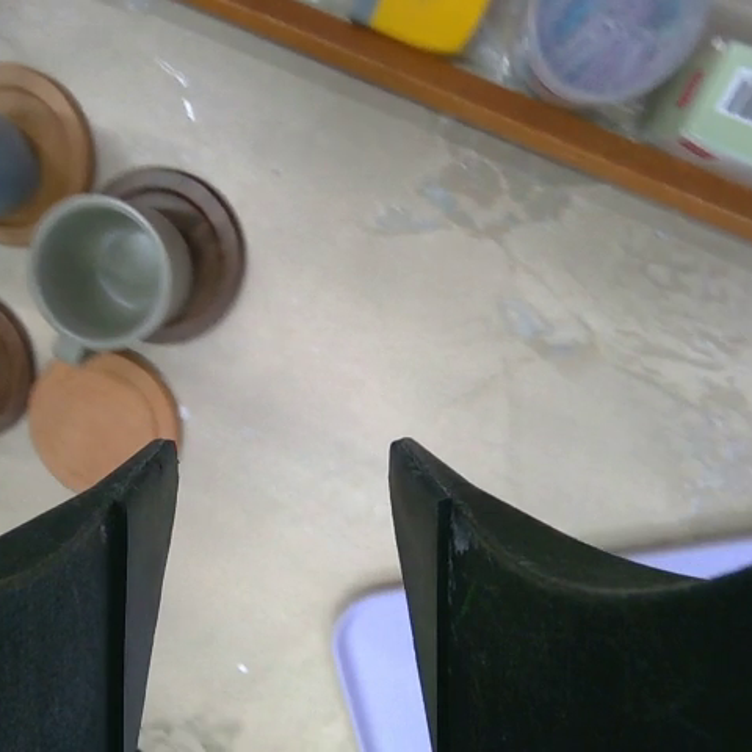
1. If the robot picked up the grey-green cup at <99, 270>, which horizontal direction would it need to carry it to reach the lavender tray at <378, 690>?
right
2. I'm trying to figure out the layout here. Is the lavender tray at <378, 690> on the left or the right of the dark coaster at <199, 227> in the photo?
right
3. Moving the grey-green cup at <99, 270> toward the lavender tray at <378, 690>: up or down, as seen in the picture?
down
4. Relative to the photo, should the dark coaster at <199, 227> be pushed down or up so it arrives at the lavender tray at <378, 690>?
down
